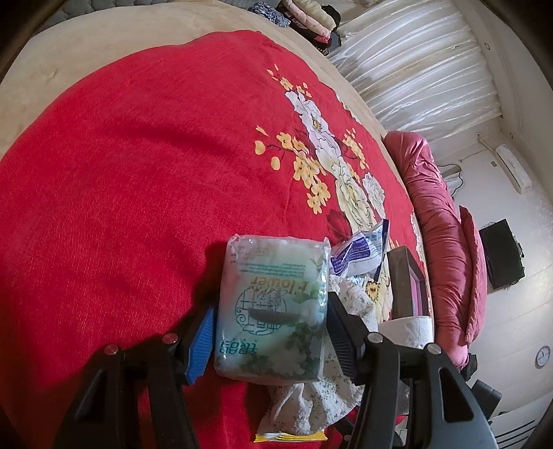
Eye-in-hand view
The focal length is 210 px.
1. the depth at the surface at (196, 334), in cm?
Somewhere near 7.8cm.
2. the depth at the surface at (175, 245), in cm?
Somewhere near 10.2cm.
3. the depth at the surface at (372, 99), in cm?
Somewhere near 211.7cm.
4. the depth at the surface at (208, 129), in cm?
Somewhere near 13.7cm.
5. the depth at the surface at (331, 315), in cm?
Somewhere near 9.8cm.
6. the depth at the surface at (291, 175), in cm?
Somewhere near 19.5cm.
